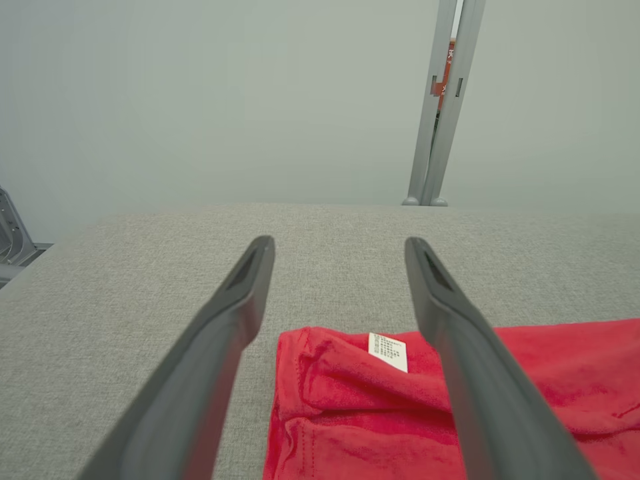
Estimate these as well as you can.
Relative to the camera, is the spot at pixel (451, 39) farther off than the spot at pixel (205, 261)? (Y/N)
Y.
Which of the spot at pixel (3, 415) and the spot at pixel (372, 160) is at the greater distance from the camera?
The spot at pixel (372, 160).
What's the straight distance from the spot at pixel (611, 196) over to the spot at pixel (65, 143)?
About 125.6 cm.
